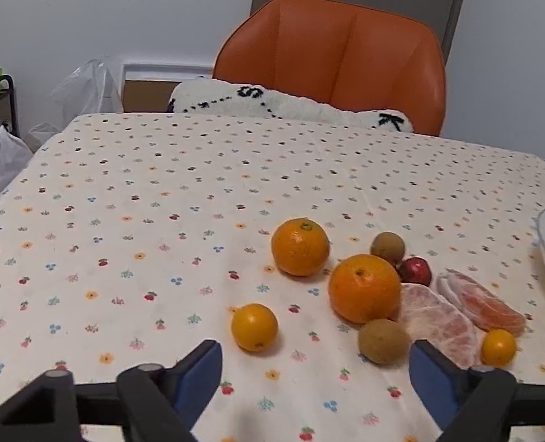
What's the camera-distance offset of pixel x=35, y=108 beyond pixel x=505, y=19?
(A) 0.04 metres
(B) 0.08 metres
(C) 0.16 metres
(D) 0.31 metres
D
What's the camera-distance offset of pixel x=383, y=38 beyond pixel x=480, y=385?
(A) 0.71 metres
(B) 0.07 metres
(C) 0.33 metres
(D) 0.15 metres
A
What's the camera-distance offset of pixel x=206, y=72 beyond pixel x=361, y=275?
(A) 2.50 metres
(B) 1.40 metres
B
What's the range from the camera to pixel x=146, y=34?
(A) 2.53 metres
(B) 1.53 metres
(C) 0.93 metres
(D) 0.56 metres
B
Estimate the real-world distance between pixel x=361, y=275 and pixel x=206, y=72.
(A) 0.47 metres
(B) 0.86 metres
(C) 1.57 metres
C
